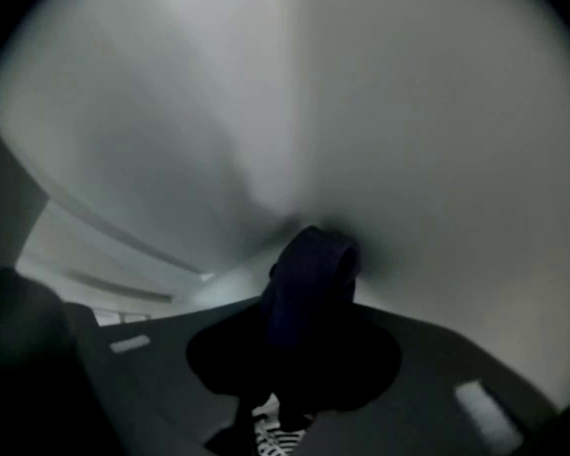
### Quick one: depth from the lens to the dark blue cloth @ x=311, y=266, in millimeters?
about 89 millimeters

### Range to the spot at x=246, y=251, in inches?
about 4.8 inches

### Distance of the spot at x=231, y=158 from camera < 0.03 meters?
no

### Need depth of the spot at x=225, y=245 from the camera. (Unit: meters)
about 0.107 meters

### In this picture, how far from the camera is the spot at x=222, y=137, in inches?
about 2.2 inches

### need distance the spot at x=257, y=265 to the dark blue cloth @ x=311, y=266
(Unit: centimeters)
about 6.1 centimeters

